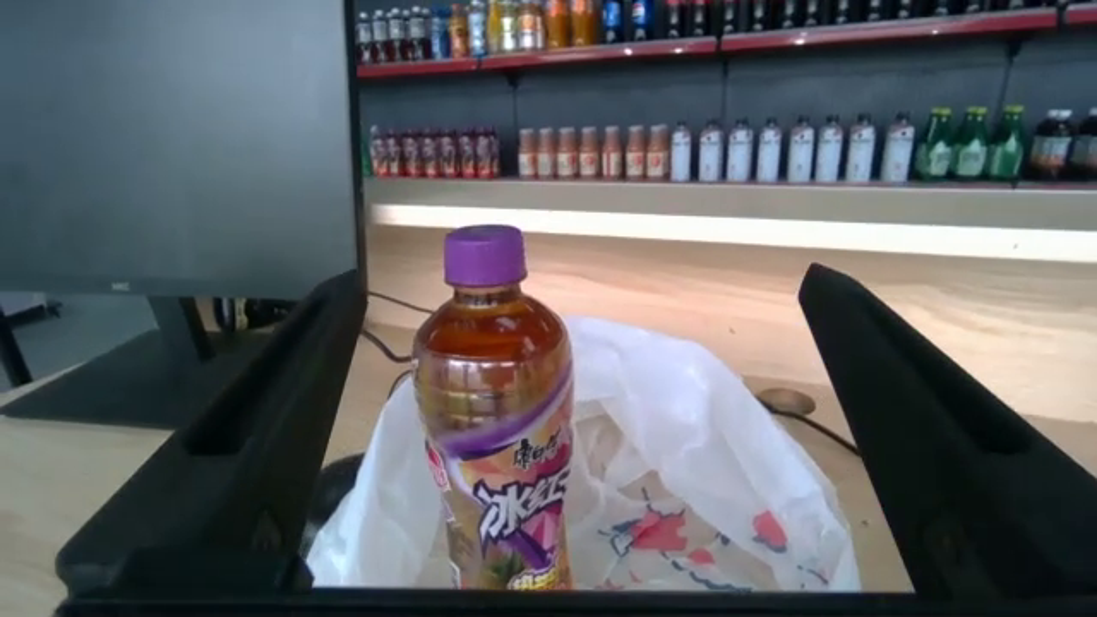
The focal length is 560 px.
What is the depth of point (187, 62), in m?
0.498
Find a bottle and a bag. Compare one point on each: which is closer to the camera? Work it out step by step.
Bottle: pixel (492, 350), depth: about 20.8 cm
Bag: pixel (703, 511), depth: about 36.7 cm
Depths: 20.8 < 36.7
Answer: bottle
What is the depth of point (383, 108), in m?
2.197
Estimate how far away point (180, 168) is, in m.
0.519
